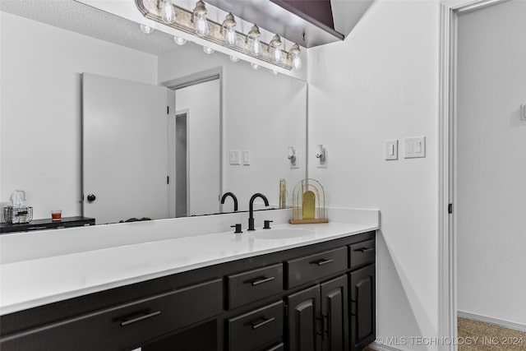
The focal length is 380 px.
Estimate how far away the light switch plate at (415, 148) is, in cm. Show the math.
Edge pixels: (414, 137), (414, 158)
Real size: about 12.2 cm
Size in pixels = 158 - 137 = 21 px
Depth = focal length * real size / size in pixels = 380 * 12.2 / 21 = 220.8 cm
